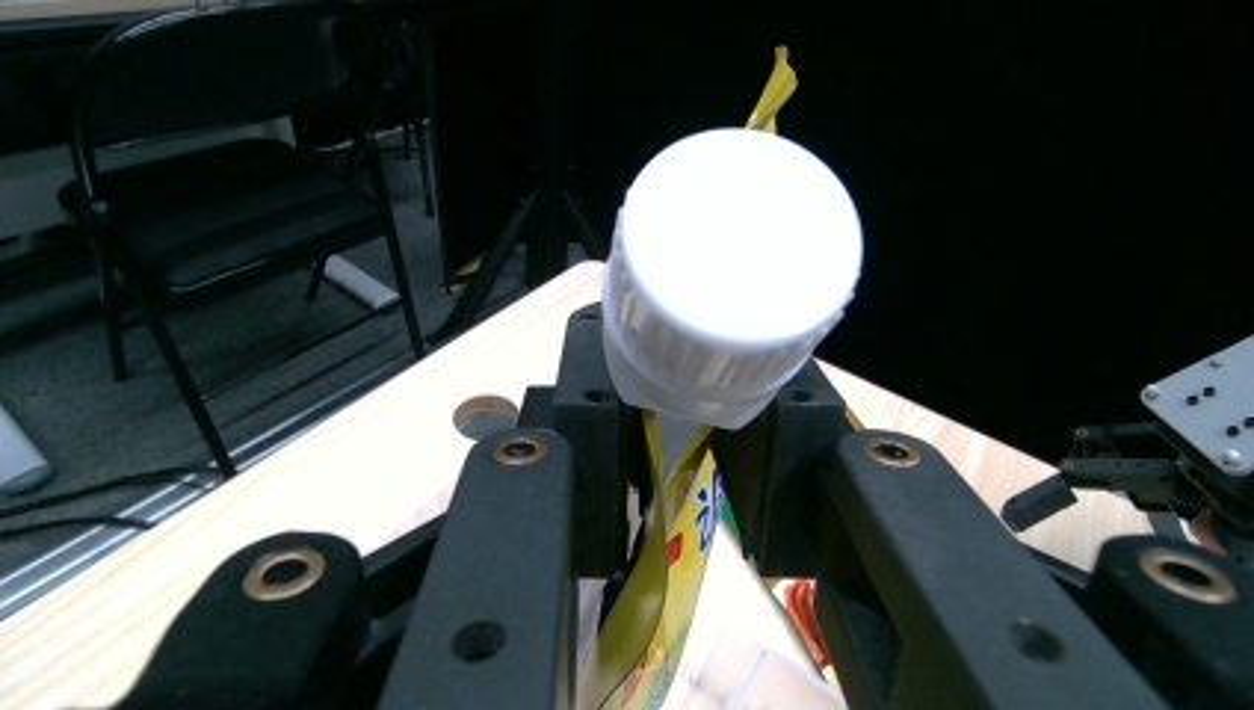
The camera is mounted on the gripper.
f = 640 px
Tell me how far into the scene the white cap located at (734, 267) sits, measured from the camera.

Close to 0.065 m.

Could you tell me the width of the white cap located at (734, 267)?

That'd be about 0.024 m.

